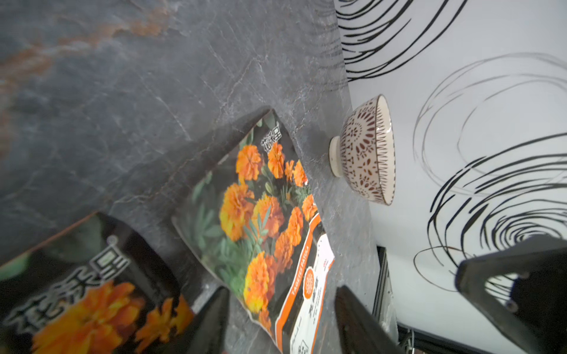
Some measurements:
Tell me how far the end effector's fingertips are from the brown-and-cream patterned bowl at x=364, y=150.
About 14.1cm
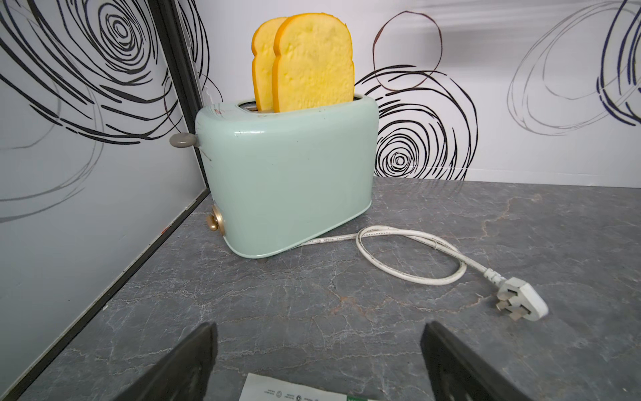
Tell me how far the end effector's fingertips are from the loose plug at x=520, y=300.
About 23.7cm
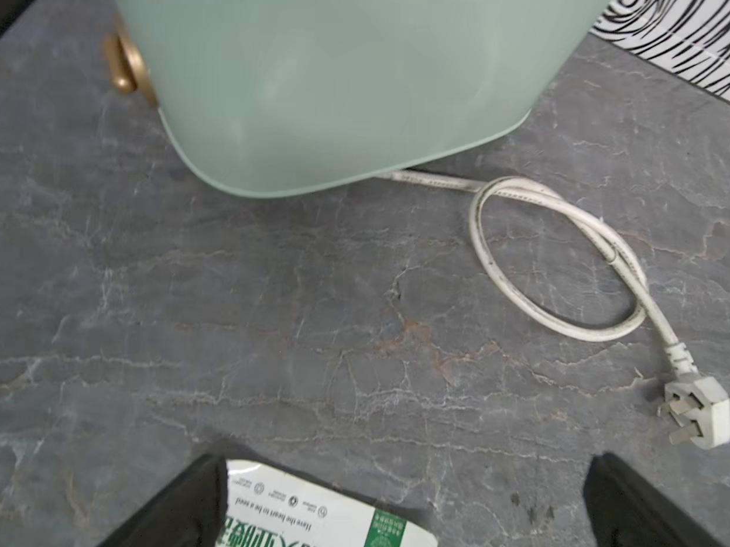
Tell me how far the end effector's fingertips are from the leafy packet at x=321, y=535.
About 11.3cm
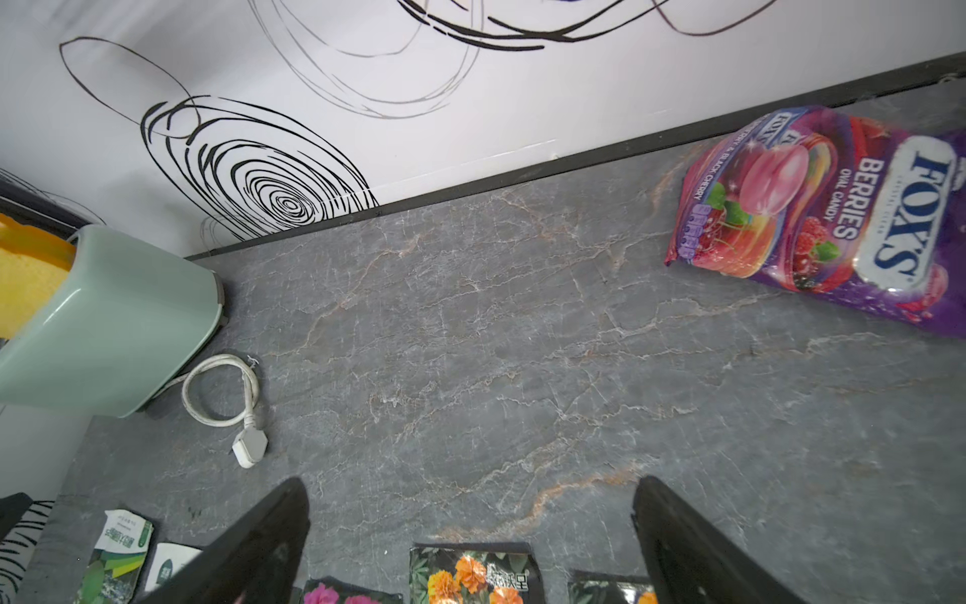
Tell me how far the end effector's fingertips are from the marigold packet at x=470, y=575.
About 21.9cm
